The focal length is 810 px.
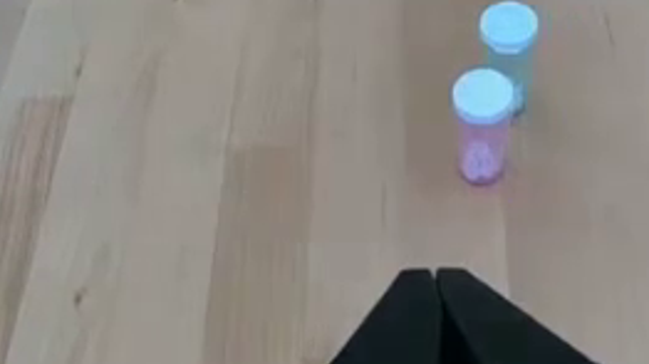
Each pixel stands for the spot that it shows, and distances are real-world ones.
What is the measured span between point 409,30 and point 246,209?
14.1cm

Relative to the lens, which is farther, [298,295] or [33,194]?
[33,194]

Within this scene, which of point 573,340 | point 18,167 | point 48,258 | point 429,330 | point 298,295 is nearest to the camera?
point 429,330

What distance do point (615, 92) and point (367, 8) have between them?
0.150m

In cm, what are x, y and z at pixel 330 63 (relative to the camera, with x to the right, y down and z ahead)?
(0.4, -6.7, 45.0)

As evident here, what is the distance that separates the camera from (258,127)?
43.4cm

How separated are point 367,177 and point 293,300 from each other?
75mm

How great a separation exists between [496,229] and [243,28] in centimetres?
19.7

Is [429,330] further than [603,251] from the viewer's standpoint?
No

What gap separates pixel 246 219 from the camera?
1.328 ft

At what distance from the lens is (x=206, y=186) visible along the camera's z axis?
1.373 ft

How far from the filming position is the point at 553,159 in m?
0.395

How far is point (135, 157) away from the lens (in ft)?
1.432

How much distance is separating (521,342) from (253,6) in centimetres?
42.6

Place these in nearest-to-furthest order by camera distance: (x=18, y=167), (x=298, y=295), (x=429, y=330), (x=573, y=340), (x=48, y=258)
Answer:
(x=429, y=330), (x=573, y=340), (x=298, y=295), (x=48, y=258), (x=18, y=167)

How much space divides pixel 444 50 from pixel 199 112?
14.0cm

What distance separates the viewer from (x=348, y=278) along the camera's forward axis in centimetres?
37.8

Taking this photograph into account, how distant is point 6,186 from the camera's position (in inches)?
17.29

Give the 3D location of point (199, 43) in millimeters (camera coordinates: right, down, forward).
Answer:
(-73, -82, 474)

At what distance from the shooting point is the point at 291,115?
0.434 m

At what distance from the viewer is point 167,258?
1.312 ft

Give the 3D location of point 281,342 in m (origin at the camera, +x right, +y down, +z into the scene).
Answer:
(-0.019, 0.073, 0.367)
